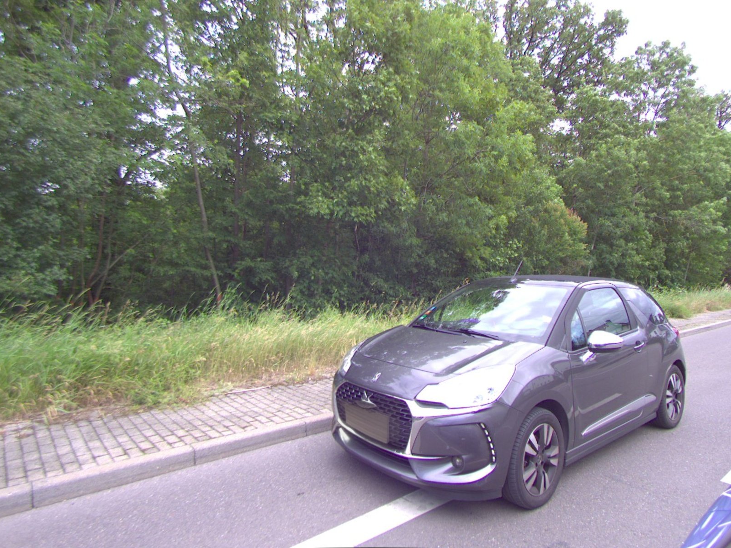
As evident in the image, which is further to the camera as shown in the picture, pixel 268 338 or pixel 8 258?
pixel 8 258

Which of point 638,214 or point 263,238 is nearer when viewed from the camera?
point 263,238

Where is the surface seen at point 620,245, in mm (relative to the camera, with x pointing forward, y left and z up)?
(22368, -12706, 1359)

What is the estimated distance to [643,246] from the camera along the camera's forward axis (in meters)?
23.2

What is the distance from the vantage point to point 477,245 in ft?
54.8

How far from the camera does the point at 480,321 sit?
170 inches

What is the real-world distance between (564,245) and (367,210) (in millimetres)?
10061

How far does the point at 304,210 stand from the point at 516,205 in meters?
9.28

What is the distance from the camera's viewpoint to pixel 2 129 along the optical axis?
7718mm

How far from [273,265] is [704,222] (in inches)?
907

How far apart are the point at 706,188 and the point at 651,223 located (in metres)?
3.41

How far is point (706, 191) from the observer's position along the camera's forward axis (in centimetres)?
2482

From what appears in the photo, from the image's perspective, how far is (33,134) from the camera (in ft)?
26.4

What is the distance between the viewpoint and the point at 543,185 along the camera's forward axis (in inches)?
707

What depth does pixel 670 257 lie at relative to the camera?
26.9m

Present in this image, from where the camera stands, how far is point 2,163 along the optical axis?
7645mm

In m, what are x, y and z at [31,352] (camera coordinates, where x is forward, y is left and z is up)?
(4.40, 3.19, -0.73)

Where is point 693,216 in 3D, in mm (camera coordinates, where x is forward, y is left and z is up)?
(27211, -19954, 3341)

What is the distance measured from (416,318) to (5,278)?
7.50 metres

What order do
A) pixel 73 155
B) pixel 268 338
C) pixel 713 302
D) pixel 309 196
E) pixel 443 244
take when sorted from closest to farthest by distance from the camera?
pixel 268 338 → pixel 73 155 → pixel 309 196 → pixel 443 244 → pixel 713 302

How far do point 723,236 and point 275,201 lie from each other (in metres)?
27.7

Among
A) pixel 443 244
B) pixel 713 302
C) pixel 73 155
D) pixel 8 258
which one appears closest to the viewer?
pixel 8 258

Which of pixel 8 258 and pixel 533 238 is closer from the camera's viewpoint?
pixel 8 258
